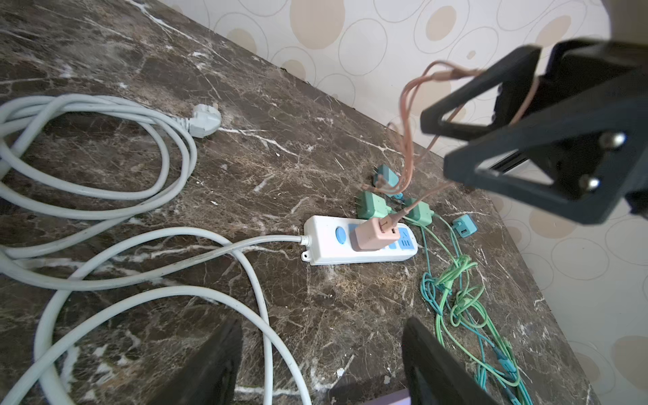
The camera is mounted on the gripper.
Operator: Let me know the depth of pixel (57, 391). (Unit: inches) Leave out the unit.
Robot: 5.4
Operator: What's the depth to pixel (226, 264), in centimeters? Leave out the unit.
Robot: 22.5
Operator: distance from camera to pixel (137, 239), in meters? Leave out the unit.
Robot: 0.189
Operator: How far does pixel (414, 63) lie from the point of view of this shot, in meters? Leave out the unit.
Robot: 0.516
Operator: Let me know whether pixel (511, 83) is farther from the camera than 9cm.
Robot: Yes
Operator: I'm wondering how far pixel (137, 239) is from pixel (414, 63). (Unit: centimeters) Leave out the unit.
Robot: 58.9
